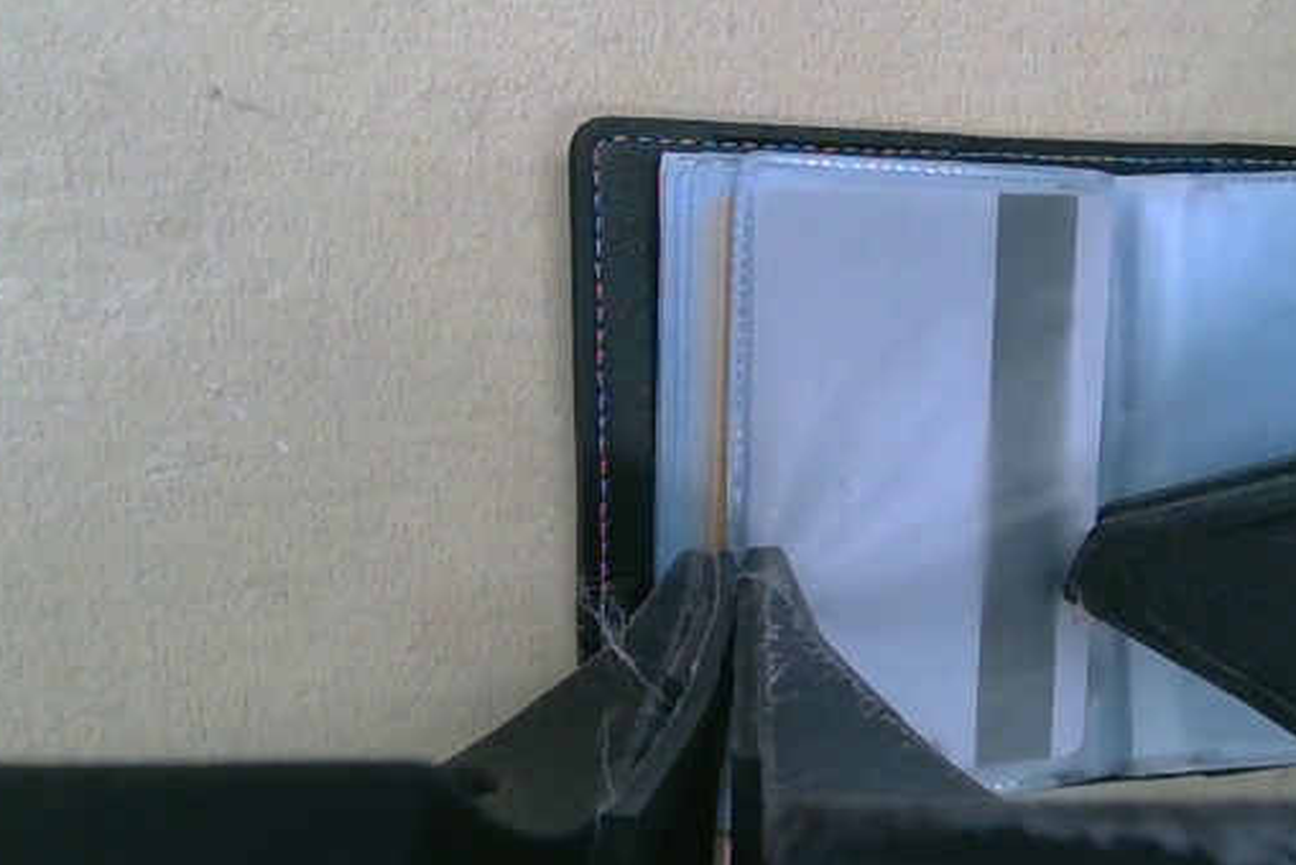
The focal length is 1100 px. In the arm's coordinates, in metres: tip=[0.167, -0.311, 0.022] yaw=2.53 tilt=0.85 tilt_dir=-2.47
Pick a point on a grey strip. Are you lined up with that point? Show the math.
Grey strip: at (1037, 220)
Going straight down, the gripper lands at: (712, 558)
Offset right in the picture ~ 0.042 m
Offset up in the picture ~ 0.049 m
Picture right, in the arm's axes = (cos(yaw), sin(yaw)) = (cos(2.53), sin(2.53)) = (-0.819, 0.574)
Picture up, in the arm's axes = (-sin(yaw), cos(yaw)) = (-0.574, -0.819)
Move = offset right * picture right + offset up * picture up = 0.042 * (-0.819, 0.574) + 0.049 * (-0.574, -0.819) = (-0.063, -0.016) m
Goal = tip + move = (0.167, -0.311) + (-0.063, -0.016) = (0.104, -0.327) m
Distance to move = sqrt((-0.063)**2 + (-0.016)**2) = 0.065 m
Lined up (within 0.02 m)? 0.065 >= 0.02, so no
